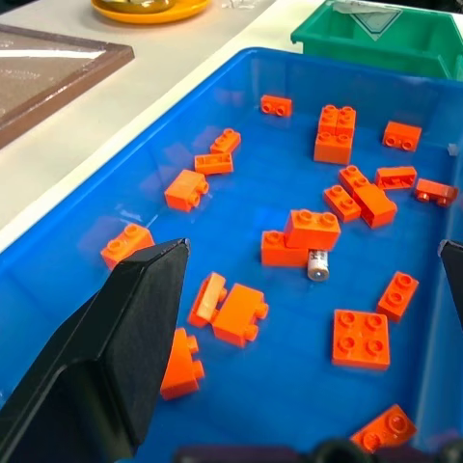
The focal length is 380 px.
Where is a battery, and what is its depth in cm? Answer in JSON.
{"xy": [318, 258], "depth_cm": 24.6}
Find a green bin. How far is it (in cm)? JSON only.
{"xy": [420, 36], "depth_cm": 42.5}
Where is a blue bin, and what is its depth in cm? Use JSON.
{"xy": [274, 391], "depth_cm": 20.1}
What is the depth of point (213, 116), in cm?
33.2
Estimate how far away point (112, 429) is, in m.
0.064
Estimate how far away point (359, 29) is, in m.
0.437
